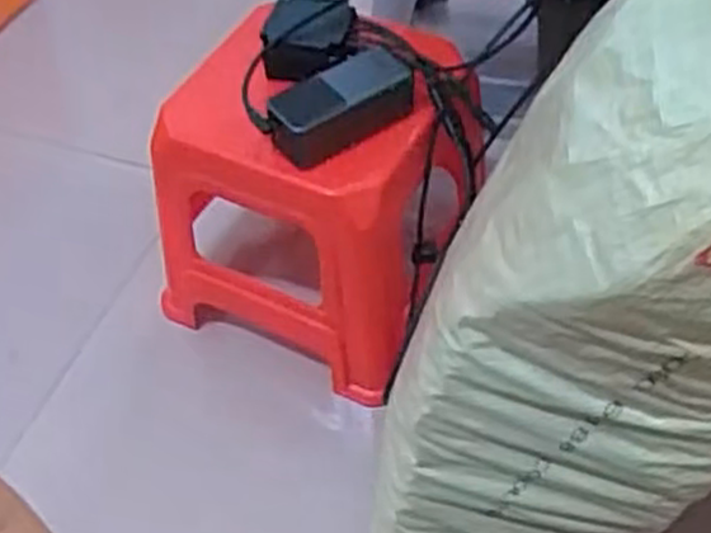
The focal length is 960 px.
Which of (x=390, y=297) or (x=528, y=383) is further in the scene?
(x=390, y=297)

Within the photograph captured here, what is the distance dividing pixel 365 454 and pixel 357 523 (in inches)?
2.81

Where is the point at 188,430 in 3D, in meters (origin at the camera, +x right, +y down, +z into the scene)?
(-0.186, 0.183, 1.054)

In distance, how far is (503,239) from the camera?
591mm

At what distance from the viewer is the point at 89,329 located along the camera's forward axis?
1.137 metres

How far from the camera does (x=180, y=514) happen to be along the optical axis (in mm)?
1007

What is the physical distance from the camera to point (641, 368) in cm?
55.8

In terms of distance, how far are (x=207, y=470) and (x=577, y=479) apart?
481mm

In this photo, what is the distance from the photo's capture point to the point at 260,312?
974mm

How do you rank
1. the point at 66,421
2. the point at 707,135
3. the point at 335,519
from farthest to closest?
the point at 66,421
the point at 335,519
the point at 707,135

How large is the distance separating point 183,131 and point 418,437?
0.347m

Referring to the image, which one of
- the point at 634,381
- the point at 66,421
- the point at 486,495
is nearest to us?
the point at 634,381

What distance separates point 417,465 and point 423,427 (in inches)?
1.79

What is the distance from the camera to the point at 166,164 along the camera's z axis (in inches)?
34.94

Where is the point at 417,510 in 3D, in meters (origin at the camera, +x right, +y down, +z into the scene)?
(0.050, 0.198, 0.770)

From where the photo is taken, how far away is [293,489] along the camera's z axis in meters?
0.985

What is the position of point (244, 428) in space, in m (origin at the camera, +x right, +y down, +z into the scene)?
(-0.121, 0.177, 1.035)

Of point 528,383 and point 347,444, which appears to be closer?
point 528,383

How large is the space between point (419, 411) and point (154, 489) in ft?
1.471

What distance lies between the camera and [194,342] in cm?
109.1

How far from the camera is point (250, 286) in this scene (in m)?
0.953

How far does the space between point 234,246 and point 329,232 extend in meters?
0.306

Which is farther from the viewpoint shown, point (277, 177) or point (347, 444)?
point (347, 444)
